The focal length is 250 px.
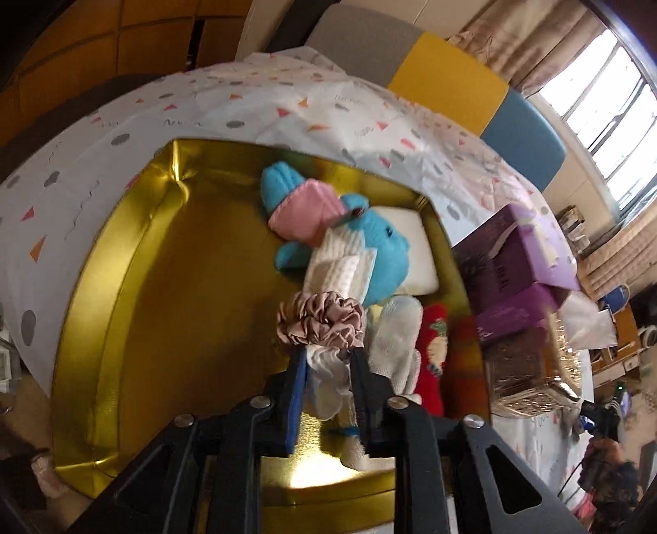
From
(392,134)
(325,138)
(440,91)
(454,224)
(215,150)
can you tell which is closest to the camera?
(215,150)

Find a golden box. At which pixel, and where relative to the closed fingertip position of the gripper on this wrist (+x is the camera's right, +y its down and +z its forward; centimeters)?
(164, 288), offset (-12.2, -3.4, 3.2)

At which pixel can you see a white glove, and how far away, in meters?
[396, 333], 0.162 meters

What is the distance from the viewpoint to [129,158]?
0.21 m

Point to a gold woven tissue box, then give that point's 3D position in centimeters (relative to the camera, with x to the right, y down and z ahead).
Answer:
(530, 366), at (18.5, 7.2, 16.5)

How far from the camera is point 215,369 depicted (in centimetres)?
15.0

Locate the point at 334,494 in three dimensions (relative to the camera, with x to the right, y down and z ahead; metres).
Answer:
(0.006, 0.143, 0.130)

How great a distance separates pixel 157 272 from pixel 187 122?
0.878ft

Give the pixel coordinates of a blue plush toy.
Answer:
(382, 255)

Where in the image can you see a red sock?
(433,349)

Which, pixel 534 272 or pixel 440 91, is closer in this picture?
pixel 534 272

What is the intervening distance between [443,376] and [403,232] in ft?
0.46

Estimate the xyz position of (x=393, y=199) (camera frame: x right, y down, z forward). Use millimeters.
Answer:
(74, -95, 259)

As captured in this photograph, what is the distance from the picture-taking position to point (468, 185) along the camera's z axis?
1.770ft

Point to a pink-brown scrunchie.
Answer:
(320, 321)

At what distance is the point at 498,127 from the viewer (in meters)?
0.64

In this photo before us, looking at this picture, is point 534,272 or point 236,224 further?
point 236,224

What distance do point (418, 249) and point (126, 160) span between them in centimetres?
35.8

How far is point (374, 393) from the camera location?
8.3 centimetres

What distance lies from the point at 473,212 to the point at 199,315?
1.550 feet

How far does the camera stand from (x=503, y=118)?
607mm

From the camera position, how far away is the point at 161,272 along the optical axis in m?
0.17

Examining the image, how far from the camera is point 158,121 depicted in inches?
10.20
